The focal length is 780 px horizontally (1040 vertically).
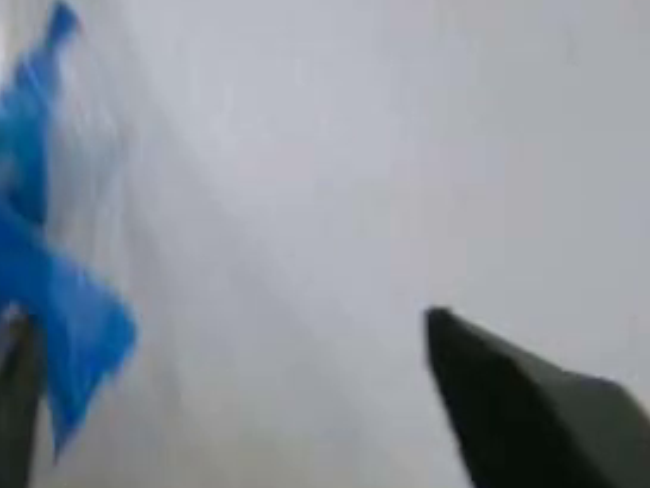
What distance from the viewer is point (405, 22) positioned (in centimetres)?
44.6

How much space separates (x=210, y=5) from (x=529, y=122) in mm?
179

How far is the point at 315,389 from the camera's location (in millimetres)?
471

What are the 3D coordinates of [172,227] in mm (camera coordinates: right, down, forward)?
(-91, -8, 457)

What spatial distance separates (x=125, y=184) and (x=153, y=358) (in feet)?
0.270

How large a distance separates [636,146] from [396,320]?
5.50 inches

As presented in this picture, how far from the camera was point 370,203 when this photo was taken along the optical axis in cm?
45.8

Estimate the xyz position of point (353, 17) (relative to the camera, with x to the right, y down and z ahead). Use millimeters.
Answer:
(12, -91, 445)

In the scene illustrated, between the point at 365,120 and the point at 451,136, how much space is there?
1.83 inches

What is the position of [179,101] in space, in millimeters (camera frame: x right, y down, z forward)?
(-85, -62, 448)

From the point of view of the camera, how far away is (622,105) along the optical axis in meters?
0.454

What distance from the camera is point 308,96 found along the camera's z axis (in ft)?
1.476

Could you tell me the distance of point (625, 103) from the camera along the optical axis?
454 mm

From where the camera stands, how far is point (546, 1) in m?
0.446

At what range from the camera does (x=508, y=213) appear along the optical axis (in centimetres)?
46.0

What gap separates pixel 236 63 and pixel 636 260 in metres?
0.232

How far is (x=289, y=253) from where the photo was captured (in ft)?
1.510

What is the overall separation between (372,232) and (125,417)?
0.570 feet
